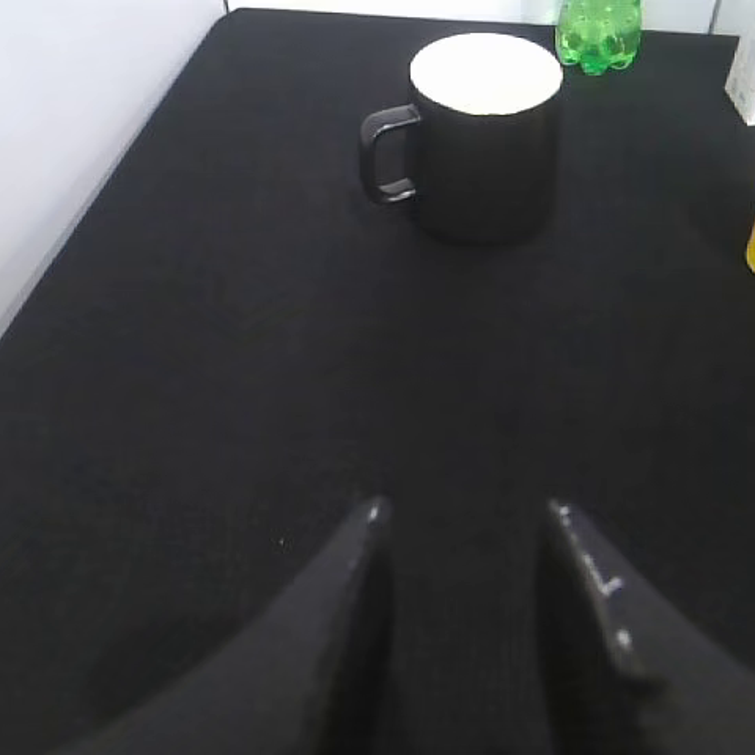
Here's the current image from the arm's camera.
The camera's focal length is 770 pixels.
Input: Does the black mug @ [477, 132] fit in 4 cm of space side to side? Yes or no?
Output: no
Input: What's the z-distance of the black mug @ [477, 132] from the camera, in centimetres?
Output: 38.5 cm
